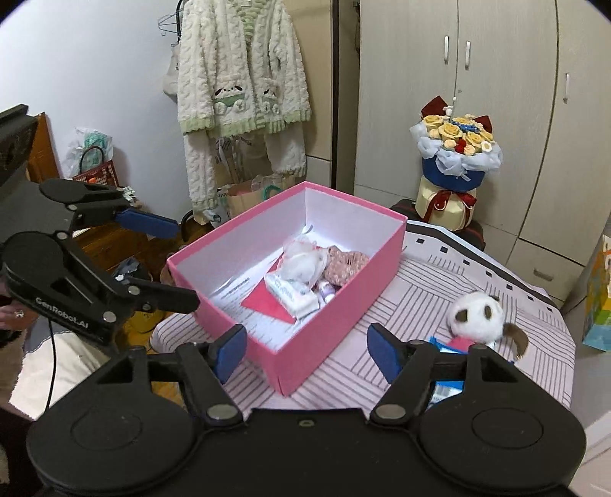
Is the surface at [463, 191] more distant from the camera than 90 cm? no
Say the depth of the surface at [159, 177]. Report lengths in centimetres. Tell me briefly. 142.7 cm, roughly.
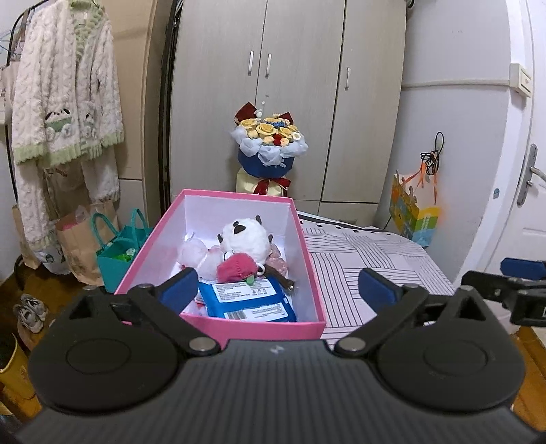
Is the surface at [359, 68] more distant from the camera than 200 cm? no
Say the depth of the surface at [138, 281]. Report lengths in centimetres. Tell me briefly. 25.4 cm, roughly.
